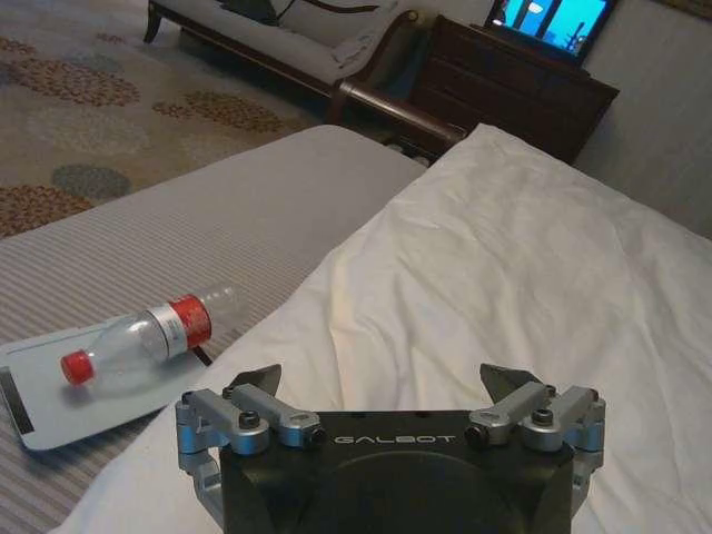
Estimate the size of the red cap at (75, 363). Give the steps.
Real span: about 3.1 cm
Edges: (71, 352), (83, 381)
Span in the image = sqrt((83 - 71)^2 + (381 - 352)^2) = 31 px
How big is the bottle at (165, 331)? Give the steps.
Real span: about 20.7 cm
Edges: (62, 370), (243, 303)
Span in the image = sqrt((243 - 62)^2 + (370 - 303)^2) = 193 px
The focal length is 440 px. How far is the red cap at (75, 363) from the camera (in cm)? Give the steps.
Distance from the camera = focal length * real span / span in the image = 440 * 3.1 / 31 = 44.0 cm
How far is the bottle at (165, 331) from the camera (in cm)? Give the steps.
Distance from the camera = focal length * real span / span in the image = 440 * 20.7 / 193 = 47.2 cm
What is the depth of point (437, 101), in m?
2.789
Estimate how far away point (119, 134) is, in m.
1.875
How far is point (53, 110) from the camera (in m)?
1.839
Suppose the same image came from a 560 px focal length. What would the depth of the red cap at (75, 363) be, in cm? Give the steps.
Distance from the camera = focal length * real span / span in the image = 560 * 3.1 / 31 = 56.0 cm
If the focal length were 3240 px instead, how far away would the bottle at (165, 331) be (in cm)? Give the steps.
Distance from the camera = focal length * real span / span in the image = 3240 * 20.7 / 193 = 347.5 cm
